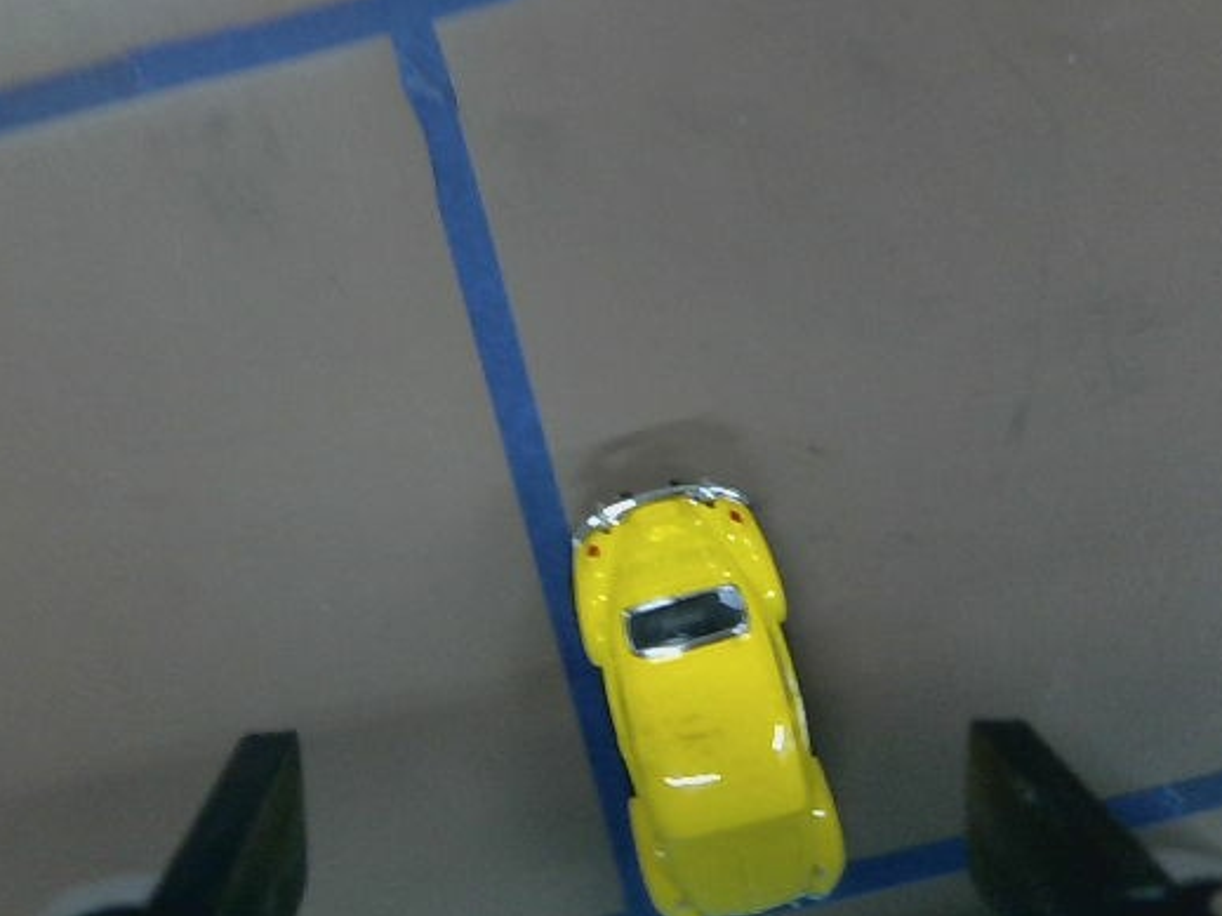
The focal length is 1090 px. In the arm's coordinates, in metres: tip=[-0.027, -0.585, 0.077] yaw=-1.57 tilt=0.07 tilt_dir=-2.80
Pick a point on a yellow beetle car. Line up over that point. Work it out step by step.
Yellow beetle car: at (679, 603)
Where the gripper would land: (600, 600)
Offset right in the picture ≈ 0.015 m
Offset up in the picture ≈ 0.000 m
Picture right, in the arm's axes = (cos(yaw), sin(yaw)) = (cos(-1.57), sin(-1.57)) = (0.001, -1.000)
Picture up, in the arm's axes = (-sin(yaw), cos(yaw)) = (1.000, 0.001)
Move = offset right × picture right + offset up × picture up = 0.015 × (0.001, -1.000) + 0.000 × (1.000, 0.001) = (0.000, -0.015) m
Target = tip + move = (-0.027, -0.585) + (0.000, -0.015) = (-0.027, -0.600) m
Distance to move = √(0.000² + (-0.015)²) = 0.015 m
Lined up to begin with (within 0.02 m)? 0.015 < 0.02, so yes
